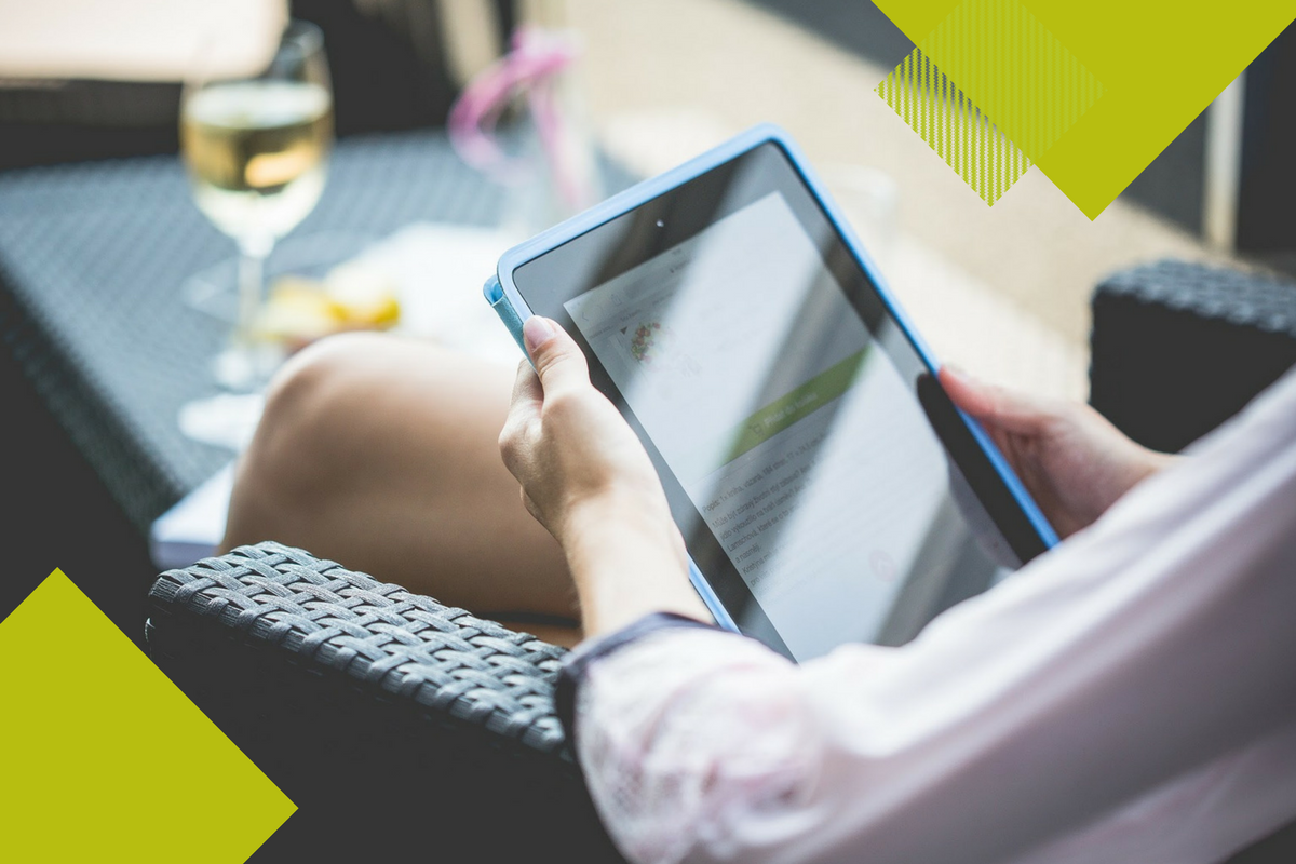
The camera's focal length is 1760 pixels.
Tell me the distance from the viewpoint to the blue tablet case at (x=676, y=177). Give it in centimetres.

roughly 66.6 cm

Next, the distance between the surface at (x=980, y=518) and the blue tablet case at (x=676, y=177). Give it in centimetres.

roughly 17.9 cm

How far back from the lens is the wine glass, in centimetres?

roughly 93.2 cm

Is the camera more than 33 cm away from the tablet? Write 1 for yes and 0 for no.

1

